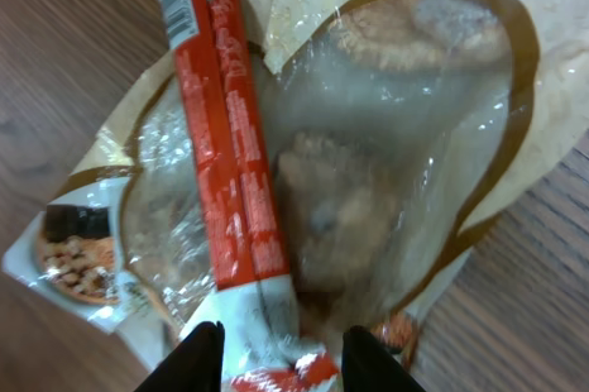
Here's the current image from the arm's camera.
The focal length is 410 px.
Prompt: Shifting my gaze from the red stick packet at (228,158) to the small printed snack packet at (76,253) in this shot, do my eyes move right or left?
A) left B) right
Response: A) left

Prompt: If a detector's box for the small printed snack packet at (76,253) landed squarely on the red stick packet at (228,158), is the box displaced to the right or left of where it belongs?
A) left B) right
Response: B) right

